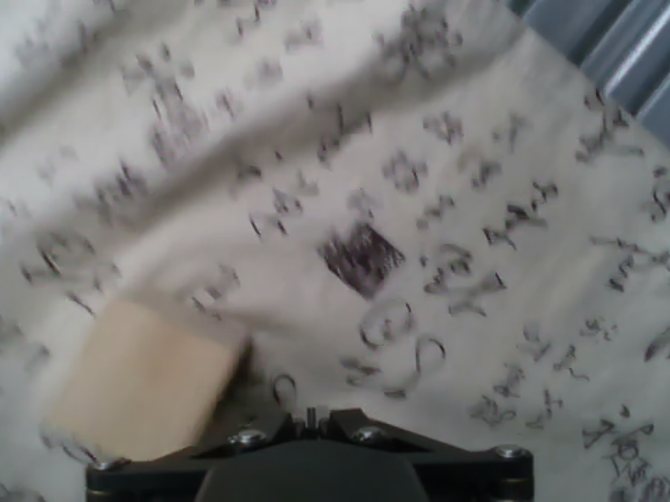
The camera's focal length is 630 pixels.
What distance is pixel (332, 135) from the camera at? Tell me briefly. 31.5 cm, roughly.
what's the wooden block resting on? a pale cloth with dark markings
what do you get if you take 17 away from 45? 45 minus 17 is 28.
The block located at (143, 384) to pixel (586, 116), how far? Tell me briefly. ~24.8 cm
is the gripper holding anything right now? no, it doesn't look like the gripper is holding anything.
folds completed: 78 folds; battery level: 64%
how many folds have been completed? 78 folds
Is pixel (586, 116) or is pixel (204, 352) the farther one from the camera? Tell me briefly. Pixel (586, 116), by depth.
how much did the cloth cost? can't tell from the photo
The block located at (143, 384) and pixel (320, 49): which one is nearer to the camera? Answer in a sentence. It looks like the block located at (143, 384) is nearer.
